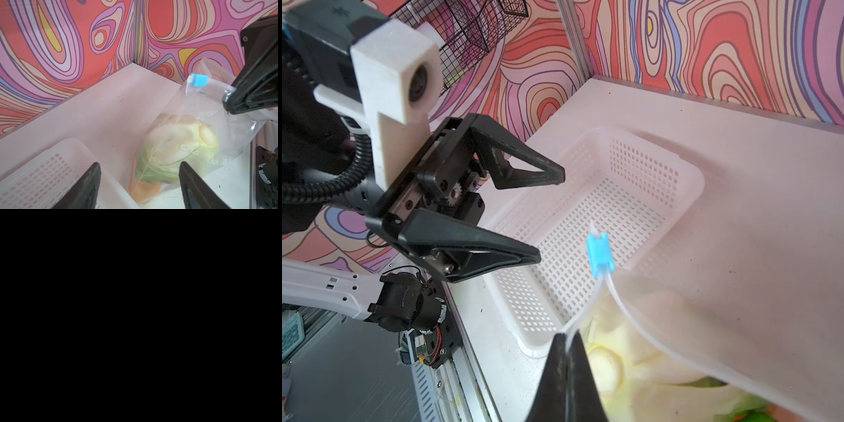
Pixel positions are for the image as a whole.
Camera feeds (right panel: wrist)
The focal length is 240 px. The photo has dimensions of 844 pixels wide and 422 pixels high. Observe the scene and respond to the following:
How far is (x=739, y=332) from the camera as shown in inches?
12.35

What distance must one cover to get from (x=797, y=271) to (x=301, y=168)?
1.776ft

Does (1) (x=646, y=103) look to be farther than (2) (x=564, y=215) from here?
Yes

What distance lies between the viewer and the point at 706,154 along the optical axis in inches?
18.70

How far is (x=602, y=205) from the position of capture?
0.512 metres

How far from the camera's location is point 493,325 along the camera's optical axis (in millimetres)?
469

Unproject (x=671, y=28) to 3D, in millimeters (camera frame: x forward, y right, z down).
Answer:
(531, 248, -390)

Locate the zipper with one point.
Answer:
[641,329]

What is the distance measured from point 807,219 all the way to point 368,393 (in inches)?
34.07

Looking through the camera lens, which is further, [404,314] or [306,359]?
[306,359]

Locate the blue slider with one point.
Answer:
[599,252]

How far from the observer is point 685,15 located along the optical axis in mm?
491

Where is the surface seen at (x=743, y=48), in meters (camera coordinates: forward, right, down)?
(0.453, 0.353, -0.297)

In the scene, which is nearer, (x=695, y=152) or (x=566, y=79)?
(x=695, y=152)

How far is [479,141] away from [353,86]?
8.8 centimetres

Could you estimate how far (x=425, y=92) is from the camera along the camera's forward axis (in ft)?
0.385

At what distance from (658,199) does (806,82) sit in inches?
12.74

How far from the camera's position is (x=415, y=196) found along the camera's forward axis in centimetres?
16.0

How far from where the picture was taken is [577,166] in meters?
0.522
